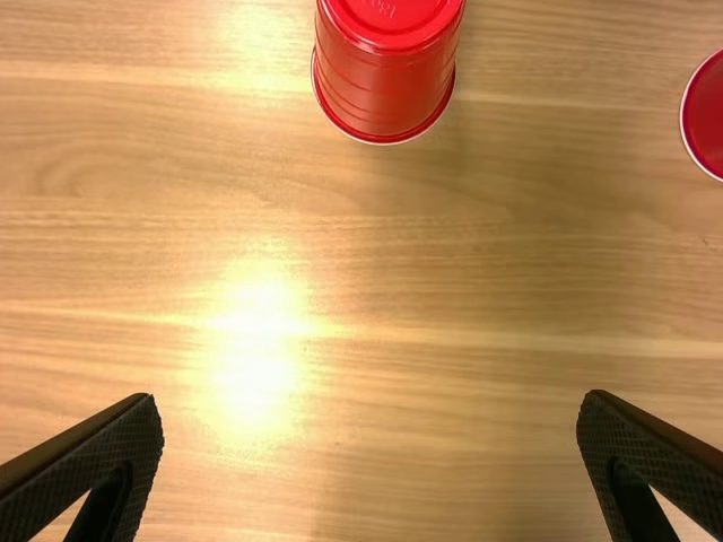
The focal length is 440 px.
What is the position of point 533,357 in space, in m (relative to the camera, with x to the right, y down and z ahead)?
(0.118, 0.062, 0.308)

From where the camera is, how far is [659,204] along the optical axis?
0.30 meters

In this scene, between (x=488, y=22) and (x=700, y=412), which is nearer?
(x=488, y=22)

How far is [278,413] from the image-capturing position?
0.31 metres

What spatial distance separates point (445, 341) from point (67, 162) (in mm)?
285

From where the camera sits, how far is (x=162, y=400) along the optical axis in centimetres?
31.0

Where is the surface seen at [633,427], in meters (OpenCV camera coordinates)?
(0.042, 0.025, 0.069)

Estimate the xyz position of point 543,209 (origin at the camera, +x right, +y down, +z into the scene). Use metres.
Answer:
(0.121, -0.040, 0.299)

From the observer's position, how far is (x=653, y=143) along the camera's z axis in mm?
295

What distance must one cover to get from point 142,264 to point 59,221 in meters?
0.06

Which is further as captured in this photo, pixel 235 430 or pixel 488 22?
pixel 235 430

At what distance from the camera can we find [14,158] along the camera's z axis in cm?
29.5

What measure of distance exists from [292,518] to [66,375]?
0.625 feet

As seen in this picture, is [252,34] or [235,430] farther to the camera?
[235,430]

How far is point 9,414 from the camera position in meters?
0.31

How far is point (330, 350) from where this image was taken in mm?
307

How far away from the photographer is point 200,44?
0.29 meters

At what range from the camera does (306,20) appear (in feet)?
0.94

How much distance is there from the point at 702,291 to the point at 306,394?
0.28 m

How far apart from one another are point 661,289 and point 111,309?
15.04 inches

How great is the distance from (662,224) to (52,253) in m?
0.42
